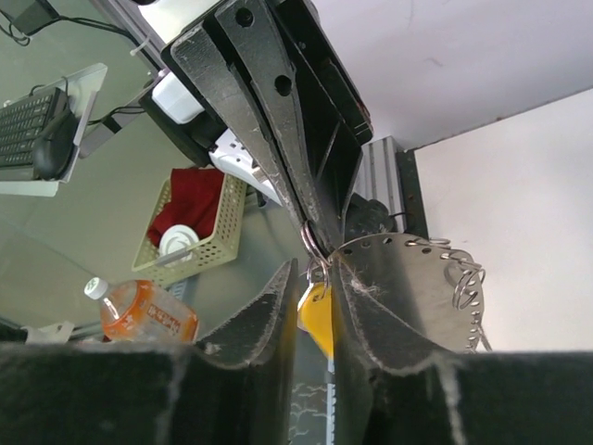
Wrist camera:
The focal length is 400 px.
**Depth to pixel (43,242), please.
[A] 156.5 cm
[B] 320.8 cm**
[A]

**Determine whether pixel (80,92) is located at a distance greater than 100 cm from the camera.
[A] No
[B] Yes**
[A]

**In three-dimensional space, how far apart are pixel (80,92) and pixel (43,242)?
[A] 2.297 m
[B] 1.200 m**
[B]

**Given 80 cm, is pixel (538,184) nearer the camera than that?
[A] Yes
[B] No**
[A]

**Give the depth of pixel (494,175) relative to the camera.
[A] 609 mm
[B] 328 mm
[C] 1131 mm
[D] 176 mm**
[A]

